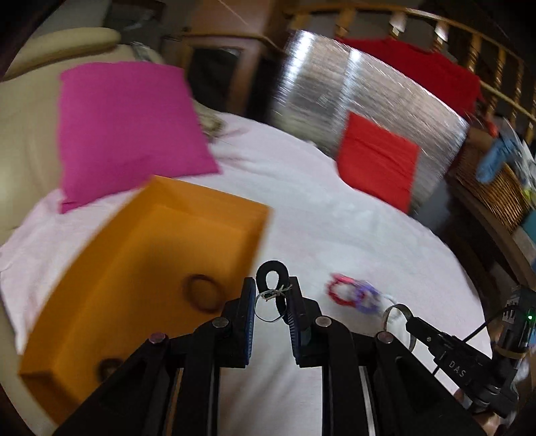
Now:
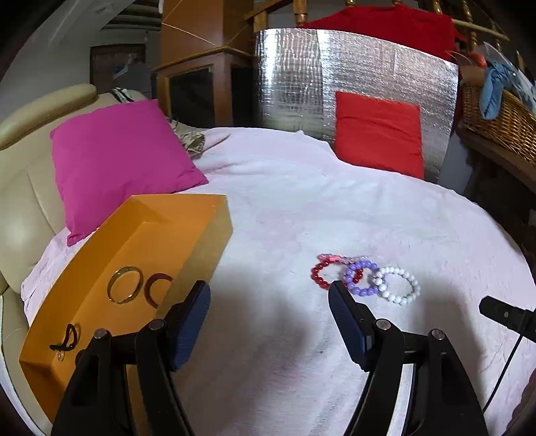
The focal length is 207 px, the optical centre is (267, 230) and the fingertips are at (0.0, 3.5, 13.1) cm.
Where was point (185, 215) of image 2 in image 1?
[215, 212]
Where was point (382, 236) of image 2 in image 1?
[379, 265]
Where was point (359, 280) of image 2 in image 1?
[363, 300]
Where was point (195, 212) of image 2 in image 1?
[228, 213]
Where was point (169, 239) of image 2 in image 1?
[194, 234]
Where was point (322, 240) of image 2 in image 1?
[335, 261]
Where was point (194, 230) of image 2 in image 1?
[226, 231]
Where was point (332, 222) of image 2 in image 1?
[341, 245]
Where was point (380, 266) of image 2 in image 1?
[378, 290]
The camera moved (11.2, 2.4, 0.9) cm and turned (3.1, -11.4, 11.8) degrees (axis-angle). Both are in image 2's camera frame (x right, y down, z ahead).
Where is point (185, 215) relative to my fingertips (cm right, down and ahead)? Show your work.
Same point in image 1: (215, 212)
Lens distortion: small
Without the rotation = (215, 212) rotated by (-3.1, 11.4, -11.8) degrees = (256, 230)
Shift in x = 256 - 185 = 71 px
Pixels from centre = 256 - 267 = -11 px
Depth = (focal length × move right - pixels from centre × move ahead) / shift = (207 × 11.2 - (-11) × 0.9) / 71 = (2318.4 - (-9.9)) / 71 = 2328.3 / 71 = 32.8 cm
Right of the camera ≈ -13.7 cm
Down from the camera ≈ -2.5 cm
From the fingertips = (right, down, depth) - fingertips = (-13.7, -2.5, 32.8) - (0.0, 3.5, 13.1) = (-13.7, -6.0, 19.7) cm
Between the fingers? no
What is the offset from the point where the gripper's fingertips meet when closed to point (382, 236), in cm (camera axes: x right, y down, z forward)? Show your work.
Same point in image 1: (379, 265)
Lens distortion: too large to triangulate
Depth ≈ 30.6 cm
Right of the camera ≈ 19.3 cm
Down from the camera ≈ 1.0 cm
From the fingertips = (right, down, depth) - fingertips = (19.3, 1.0, 30.6) - (0.0, 3.5, 13.1) = (19.3, -2.5, 17.5) cm
Between the fingers? no
